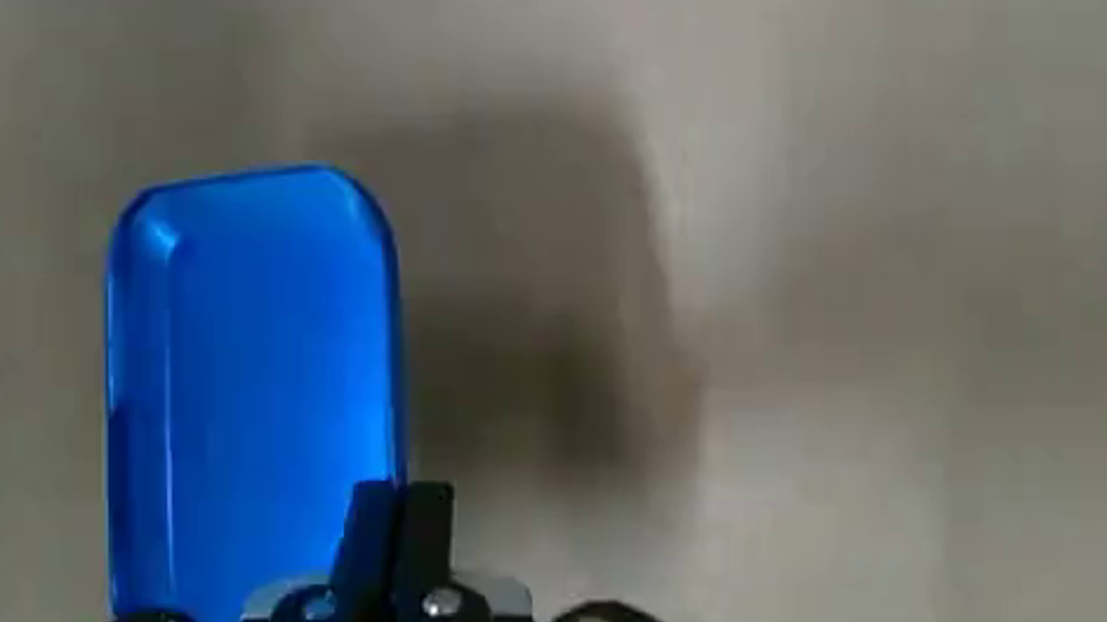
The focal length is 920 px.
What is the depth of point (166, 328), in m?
0.17
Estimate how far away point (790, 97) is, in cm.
16.3
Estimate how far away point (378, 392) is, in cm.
16.9
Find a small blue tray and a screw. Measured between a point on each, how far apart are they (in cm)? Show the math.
Small blue tray: at (255, 404), depth ≈ 17.1 cm
Screw: at (443, 599), depth ≈ 10.9 cm
Difference in the image plane ≈ 3.8 cm
Depth difference = 17.1 - 10.9 = 6.2 cm
Straight-line distance = √(difference in the image plane² + depth difference²) = √(3.8² + 6.2²) = 7.3 cm
